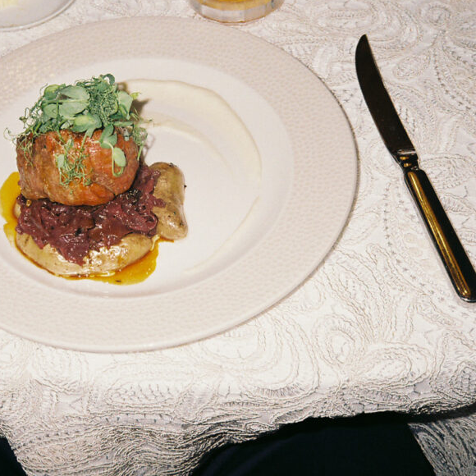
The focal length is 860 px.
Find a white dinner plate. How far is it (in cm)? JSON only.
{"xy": [218, 153], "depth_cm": 57.2}
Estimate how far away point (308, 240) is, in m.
0.474
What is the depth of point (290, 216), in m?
0.488
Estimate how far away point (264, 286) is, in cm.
45.9
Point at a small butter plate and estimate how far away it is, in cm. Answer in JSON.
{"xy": [30, 6], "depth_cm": 66.0}
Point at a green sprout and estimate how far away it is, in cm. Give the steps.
Position in the image: (85, 121)
Edge pixels: (25, 125), (139, 121)
Span in pixels = √((139 - 25)² + (125 - 121)²) = 114 px
Physical span ≈ 6.9 cm
Depth = focal length · physical span / span in pixels = 860 · 6.9 / 114 = 52.1 cm
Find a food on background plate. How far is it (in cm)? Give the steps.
Position in the image: (91, 183)
Edge pixels: (69, 86), (111, 272)
Span in pixels = √((111 - 69)² + (272 - 86)²) = 191 px
Physical span ≈ 11.7 cm
Depth = focal length · physical span / span in pixels = 860 · 11.7 / 191 = 52.7 cm
